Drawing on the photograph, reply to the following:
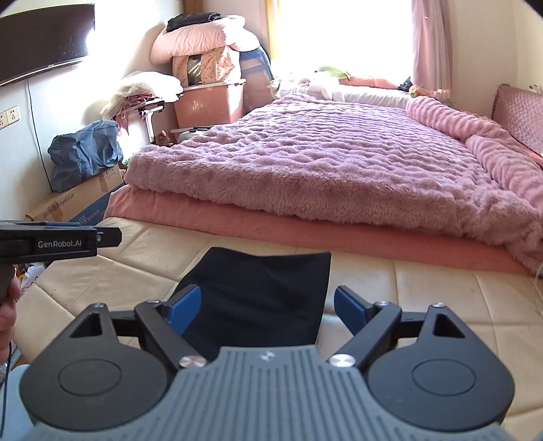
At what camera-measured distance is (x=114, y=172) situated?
3.976 ft

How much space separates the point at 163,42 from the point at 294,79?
120.7 cm

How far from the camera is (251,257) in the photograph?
1.524 feet

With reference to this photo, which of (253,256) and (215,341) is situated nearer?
(215,341)

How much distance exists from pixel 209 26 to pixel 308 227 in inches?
67.61

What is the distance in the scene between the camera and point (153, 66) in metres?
1.581

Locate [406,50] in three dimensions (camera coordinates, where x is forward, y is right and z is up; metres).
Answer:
(1.678, 1.272, 1.663)

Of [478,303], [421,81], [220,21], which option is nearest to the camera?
[478,303]

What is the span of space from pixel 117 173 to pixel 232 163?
1.027m

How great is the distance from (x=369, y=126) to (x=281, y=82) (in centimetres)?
122.8

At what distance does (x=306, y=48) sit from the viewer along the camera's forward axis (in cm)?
194.1

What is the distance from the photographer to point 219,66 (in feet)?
5.206

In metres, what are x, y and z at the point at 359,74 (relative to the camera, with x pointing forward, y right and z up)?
(2.041, 0.880, 1.501)

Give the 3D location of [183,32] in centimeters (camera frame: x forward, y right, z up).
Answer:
(138.5, -64.1, 145.7)

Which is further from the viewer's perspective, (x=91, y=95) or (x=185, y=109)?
(x=185, y=109)

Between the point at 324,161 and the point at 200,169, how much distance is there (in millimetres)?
296

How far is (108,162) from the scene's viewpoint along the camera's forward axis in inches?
45.22

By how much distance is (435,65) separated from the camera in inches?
57.20

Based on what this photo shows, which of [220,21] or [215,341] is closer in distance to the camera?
[215,341]

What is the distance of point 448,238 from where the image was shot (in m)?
0.470

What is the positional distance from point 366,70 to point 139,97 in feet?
6.639

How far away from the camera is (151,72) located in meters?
1.259

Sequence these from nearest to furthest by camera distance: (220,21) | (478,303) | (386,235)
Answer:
(478,303), (386,235), (220,21)
